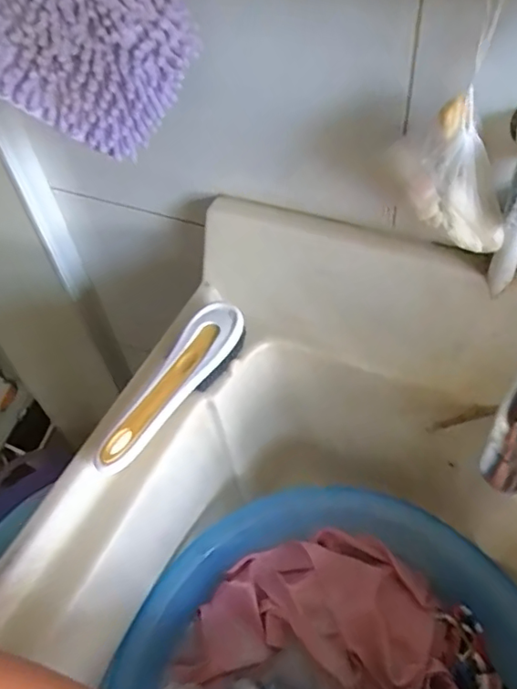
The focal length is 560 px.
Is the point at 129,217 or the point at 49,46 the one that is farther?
the point at 129,217

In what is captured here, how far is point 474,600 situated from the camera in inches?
20.65

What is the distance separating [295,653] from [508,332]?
34.9 cm

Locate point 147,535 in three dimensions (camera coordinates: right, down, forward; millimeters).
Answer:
(-96, 165, 492)

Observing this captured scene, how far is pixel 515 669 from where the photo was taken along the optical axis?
1.609ft

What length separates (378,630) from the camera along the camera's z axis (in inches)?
20.28

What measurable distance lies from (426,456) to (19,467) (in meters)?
0.78

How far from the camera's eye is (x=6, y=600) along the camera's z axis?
421 mm

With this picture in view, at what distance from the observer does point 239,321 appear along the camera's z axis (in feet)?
1.75

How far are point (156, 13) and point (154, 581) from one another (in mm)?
464

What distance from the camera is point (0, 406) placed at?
4.167 ft

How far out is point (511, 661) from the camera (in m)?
0.49

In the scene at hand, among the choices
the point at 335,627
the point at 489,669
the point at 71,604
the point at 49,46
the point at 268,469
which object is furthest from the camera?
the point at 268,469

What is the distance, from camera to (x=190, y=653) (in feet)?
1.71

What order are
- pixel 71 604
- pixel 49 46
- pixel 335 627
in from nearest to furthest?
pixel 49 46 < pixel 71 604 < pixel 335 627

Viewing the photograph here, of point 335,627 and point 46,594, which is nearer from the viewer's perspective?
point 46,594

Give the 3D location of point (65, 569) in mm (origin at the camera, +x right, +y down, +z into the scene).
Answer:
(-147, 171, 438)

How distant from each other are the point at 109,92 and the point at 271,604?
471mm

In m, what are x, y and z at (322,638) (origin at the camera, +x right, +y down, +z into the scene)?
(0.060, 0.274, 0.528)

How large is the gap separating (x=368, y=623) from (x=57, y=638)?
269 mm

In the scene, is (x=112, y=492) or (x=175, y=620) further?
(x=175, y=620)

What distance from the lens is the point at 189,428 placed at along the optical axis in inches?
20.28

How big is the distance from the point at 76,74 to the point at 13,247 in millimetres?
465
